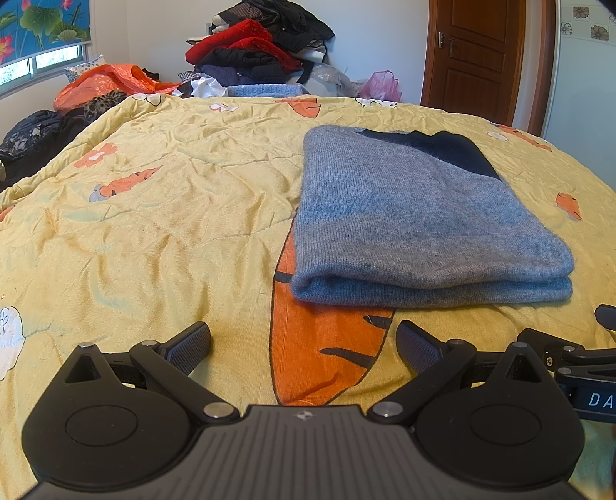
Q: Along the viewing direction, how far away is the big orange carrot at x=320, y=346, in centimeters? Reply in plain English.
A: Relative to the camera, the big orange carrot at x=320, y=346 sits at a depth of 14.1 cm.
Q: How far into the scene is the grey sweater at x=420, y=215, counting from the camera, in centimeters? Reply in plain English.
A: Seen from the camera, the grey sweater at x=420, y=215 lies at a depth of 18.7 cm.
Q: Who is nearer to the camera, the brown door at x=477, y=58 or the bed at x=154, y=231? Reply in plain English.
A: Of the two, the brown door at x=477, y=58 and the bed at x=154, y=231, the one nearest the camera is the bed.
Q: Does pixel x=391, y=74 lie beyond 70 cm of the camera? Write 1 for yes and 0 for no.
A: 1
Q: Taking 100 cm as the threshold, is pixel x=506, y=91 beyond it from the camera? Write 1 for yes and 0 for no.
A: 1
